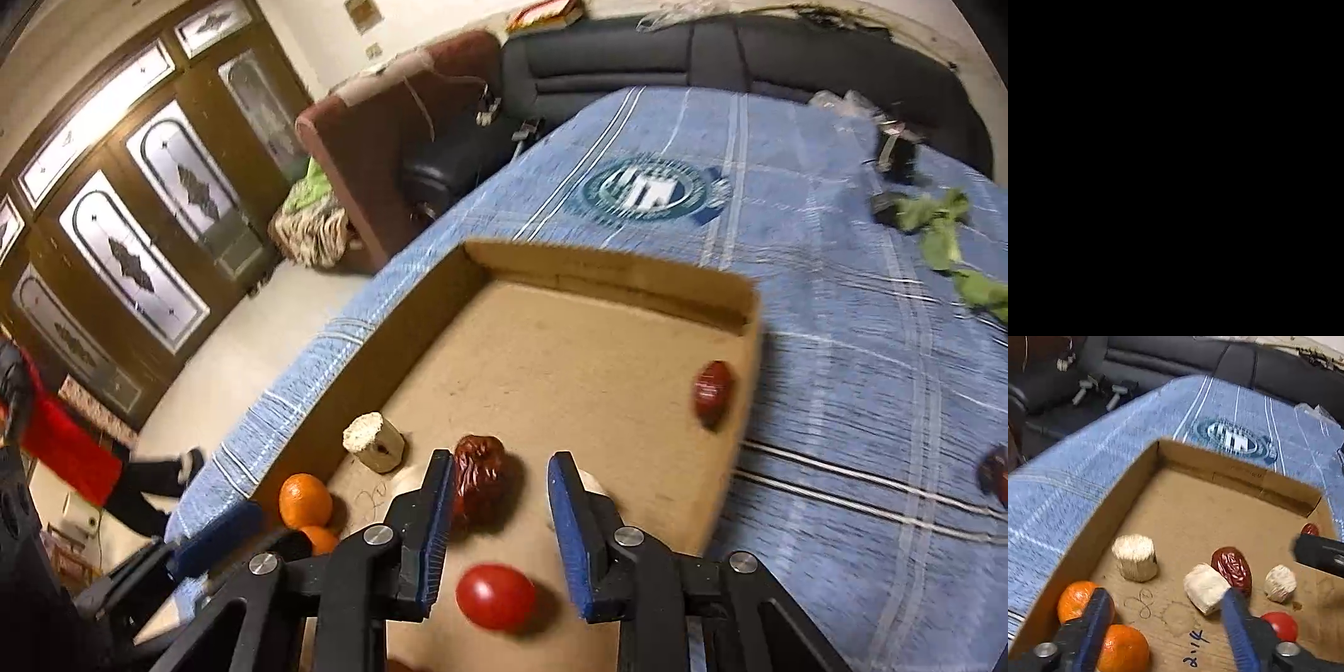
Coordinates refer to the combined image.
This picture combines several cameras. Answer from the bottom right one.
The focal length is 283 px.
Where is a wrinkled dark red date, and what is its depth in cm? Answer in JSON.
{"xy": [1232, 564], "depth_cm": 20.6}
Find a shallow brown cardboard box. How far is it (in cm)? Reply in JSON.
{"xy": [1205, 476], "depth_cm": 31.8}
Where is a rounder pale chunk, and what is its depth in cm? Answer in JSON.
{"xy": [1280, 584], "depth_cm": 20.7}
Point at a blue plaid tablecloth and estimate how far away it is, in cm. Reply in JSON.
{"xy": [1022, 515], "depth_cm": 22.3}
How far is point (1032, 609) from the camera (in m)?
0.14
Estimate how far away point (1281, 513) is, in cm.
30.5
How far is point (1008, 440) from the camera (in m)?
1.23
